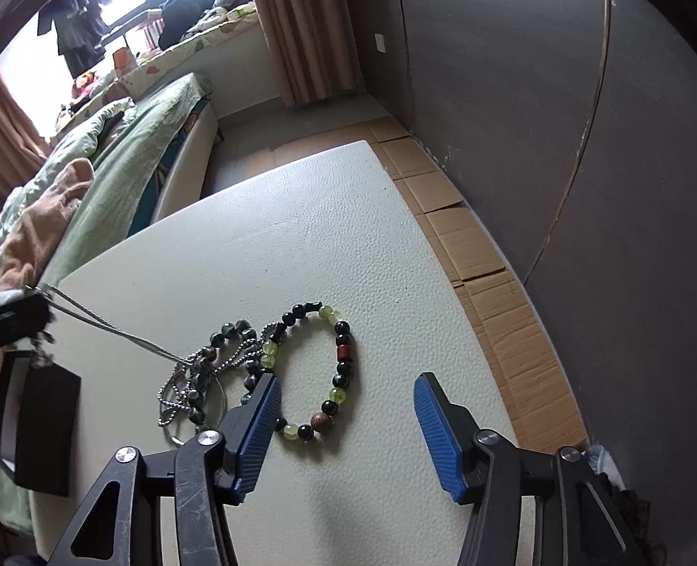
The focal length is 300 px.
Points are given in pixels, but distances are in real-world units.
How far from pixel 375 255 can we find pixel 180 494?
0.158 metres

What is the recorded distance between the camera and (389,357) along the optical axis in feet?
0.469

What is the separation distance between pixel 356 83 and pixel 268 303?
1642mm

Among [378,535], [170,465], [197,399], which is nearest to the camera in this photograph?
[170,465]

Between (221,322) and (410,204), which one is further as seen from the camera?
(410,204)

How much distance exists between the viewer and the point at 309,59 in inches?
45.27

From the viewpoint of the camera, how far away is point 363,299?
0.541 ft

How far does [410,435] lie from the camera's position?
11.9 cm

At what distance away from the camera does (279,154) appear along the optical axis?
1.164 metres

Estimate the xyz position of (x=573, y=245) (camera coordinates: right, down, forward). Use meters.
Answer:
(0.400, -0.075, 0.417)

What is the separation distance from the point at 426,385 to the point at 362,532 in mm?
75

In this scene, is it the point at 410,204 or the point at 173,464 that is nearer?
the point at 173,464

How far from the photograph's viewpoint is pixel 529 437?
1.445 ft

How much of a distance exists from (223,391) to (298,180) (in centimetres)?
17.9

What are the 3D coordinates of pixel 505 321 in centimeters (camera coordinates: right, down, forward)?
(34.7, 7.9, 58.8)

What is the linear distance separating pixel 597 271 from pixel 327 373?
48.3 cm

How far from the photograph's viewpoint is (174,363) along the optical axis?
166mm

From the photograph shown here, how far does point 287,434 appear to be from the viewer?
0.127 meters

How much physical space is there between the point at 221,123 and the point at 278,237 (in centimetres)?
165.4

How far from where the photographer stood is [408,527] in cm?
9.4

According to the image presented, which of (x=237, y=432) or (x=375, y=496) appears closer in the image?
(x=237, y=432)

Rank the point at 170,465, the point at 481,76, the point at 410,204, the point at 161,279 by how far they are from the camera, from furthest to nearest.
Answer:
the point at 410,204, the point at 481,76, the point at 161,279, the point at 170,465

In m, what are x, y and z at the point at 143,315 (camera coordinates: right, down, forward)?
(-0.165, 0.023, 0.196)
